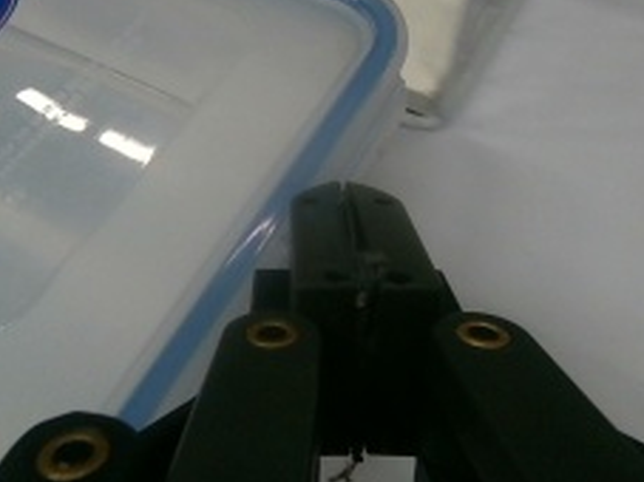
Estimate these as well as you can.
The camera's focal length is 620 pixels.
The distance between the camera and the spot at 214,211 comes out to 17.1 cm.
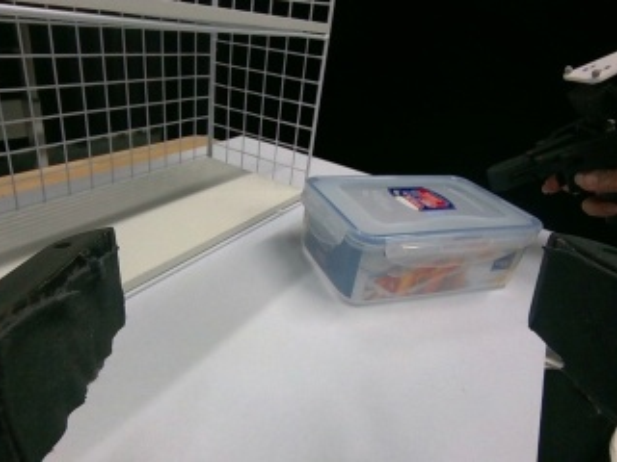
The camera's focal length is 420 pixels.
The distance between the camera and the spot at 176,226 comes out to 38.6 cm.
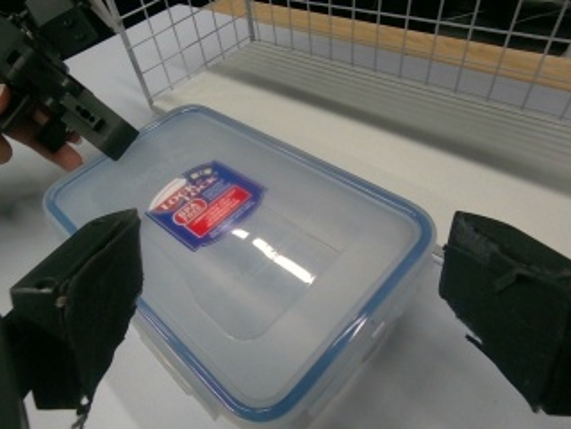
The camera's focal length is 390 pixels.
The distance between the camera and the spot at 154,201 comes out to 20.2 cm.
